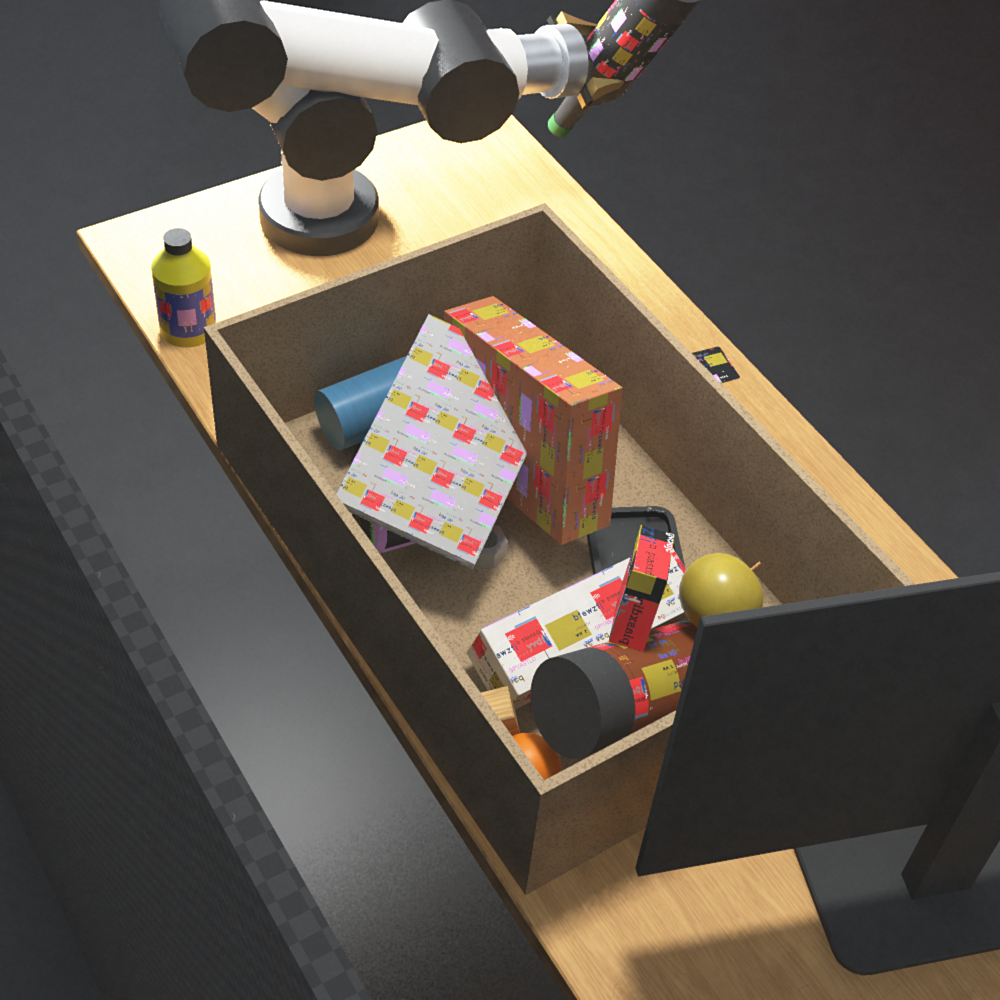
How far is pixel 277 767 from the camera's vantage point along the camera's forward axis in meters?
2.475

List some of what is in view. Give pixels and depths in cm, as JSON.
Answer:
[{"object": "box", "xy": [549, 418], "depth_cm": 149.0}]

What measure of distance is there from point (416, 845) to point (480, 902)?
0.433 ft

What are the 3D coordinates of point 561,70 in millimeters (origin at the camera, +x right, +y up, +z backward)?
(71, 493, -1837)

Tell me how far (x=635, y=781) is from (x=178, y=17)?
3.032 ft

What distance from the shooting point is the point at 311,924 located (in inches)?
27.89

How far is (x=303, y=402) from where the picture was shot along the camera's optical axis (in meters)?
1.704

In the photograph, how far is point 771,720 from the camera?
3.744 ft

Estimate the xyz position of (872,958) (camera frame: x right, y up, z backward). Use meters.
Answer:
(0.313, -0.385, -1.345)

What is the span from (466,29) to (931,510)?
4.932ft

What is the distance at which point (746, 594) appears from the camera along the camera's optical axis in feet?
4.536

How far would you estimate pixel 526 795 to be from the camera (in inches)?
50.18

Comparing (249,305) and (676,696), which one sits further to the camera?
(249,305)

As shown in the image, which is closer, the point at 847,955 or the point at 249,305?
the point at 847,955

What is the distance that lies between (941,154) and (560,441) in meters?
2.415

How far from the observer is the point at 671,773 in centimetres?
116.8

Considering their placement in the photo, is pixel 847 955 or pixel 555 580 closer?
pixel 847 955

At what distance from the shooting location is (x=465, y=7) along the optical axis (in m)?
1.799
